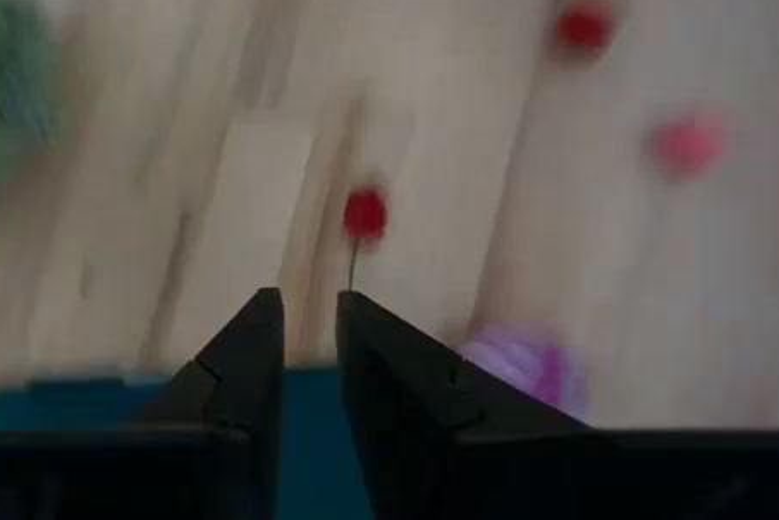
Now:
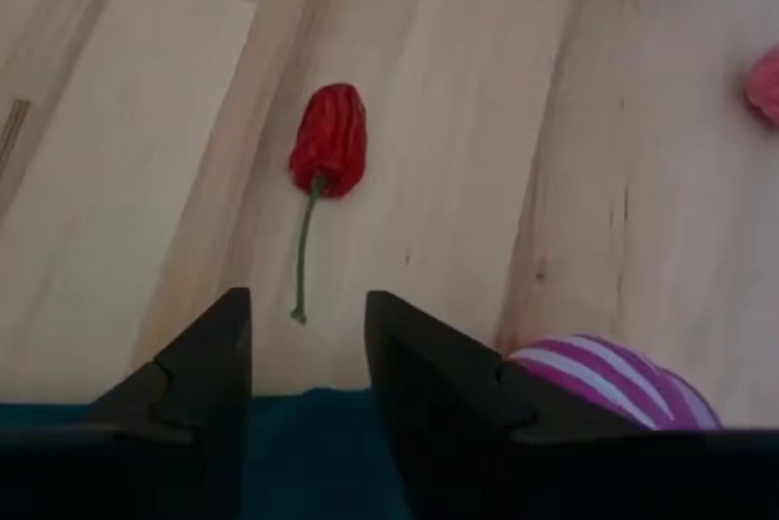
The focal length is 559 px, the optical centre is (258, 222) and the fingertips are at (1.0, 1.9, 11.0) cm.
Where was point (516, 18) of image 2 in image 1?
[486, 117]
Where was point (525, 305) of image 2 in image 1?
[493, 294]
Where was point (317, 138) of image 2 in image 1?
[353, 222]
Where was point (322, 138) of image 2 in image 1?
[356, 223]
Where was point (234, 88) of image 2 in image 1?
[303, 190]
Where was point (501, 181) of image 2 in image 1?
[476, 222]
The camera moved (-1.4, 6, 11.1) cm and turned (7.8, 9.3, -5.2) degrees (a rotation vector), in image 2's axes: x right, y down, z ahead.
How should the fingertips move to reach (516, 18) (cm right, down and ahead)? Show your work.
In image 1: (486, 117)
Lens distortion: small
Without the rotation = (486, 117) rotated by (-7.8, -9.3, 5.2) degrees = (388, 213)
Shift in y = 213 - 18 = 195 px
Pixels from centre = 213 - 222 = -9 px
Depth = (focal length · move down - pixels from centre · move ahead) / shift = (559 · 6 - (-9) · 11.1) / 195 = (3354 - (-99.9)) / 195 = 3453.9 / 195 = 17.7 cm
Right of the camera = (x - centre x) · depth / focal length = (516 - 258) · 17.7 / 559 = 8.2 cm
Down from the camera = (y - centre y) · depth / focal length = (18 - 222) · 17.7 / 559 = -6.5 cm
Offset = (right, down, depth) - fingertips = (8.2, -6.5, 17.7) - (1.0, 1.9, 11.0) = (7.2, -8.4, 6.7) cm
Would closing now pinch that exact spot? no
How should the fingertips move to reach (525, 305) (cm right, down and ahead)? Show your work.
In image 1: (493, 294)
Lens distortion: small
Without the rotation = (493, 294) rotated by (-7.8, -9.3, 5.2) degrees = (387, 384)
Shift in x = 387 - 525 = -138 px
Pixels from centre = 387 - 258 = 129 px
Depth = (focal length · move right - pixels from centre · move ahead) / shift = (559 · (-1.4) - 129 · 11.1) / (-138) = (-782.6 - 1431.9) / (-138) = -2214.5 / (-138) = 16.0 cm
Right of the camera = (x - centre x) · depth / focal length = (525 - 258) · 16.0 / 559 = 7.6 cm
Down from the camera = (y - centre y) · depth / focal length = (305 - 222) · 16.0 / 559 = 2.4 cm
Offset = (right, down, depth) - fingertips = (7.6, 2.4, 16.0) - (1.0, 1.9, 11.0) = (6.6, 0.5, 5.0) cm
Would closing now pinch that exact spot? no
